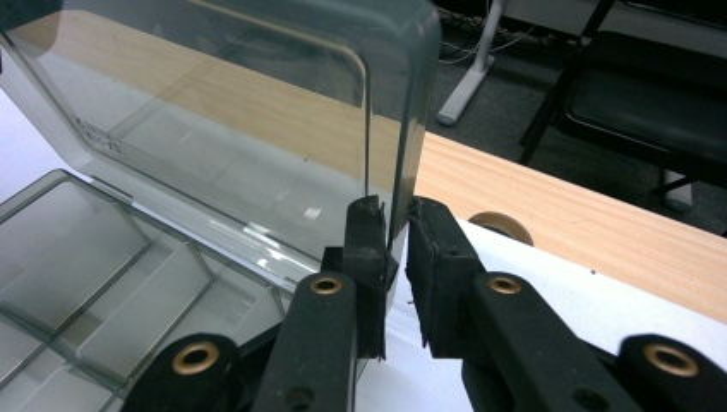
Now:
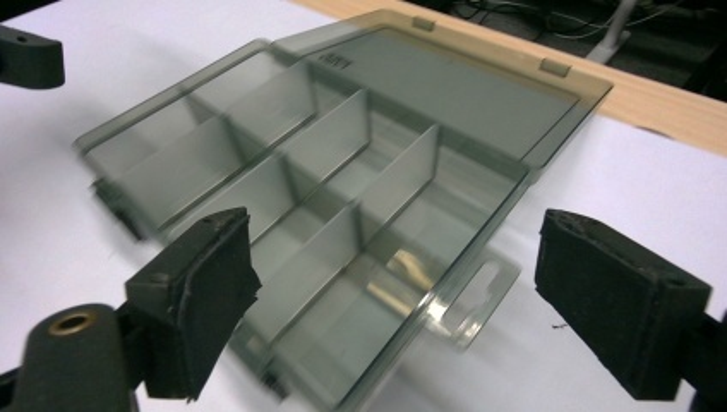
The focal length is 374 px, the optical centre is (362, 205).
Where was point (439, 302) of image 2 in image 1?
out of view
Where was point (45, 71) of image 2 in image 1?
out of view
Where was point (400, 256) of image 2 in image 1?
out of view
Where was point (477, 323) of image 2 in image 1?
out of view
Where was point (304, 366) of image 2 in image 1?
out of view
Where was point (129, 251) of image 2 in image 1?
out of view
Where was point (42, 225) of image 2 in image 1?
out of view
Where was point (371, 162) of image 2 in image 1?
[213, 308]
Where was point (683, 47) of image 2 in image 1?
[536, 69]
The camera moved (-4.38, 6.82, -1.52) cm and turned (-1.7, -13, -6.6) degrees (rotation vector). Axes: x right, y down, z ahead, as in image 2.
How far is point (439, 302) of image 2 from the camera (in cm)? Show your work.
Same point in image 1: out of view, so can't triangulate
Depth by eye ≈ 13.5 cm
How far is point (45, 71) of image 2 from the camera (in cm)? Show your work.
Same point in image 1: out of view, so can't triangulate
Depth by eye ≈ 15.2 cm
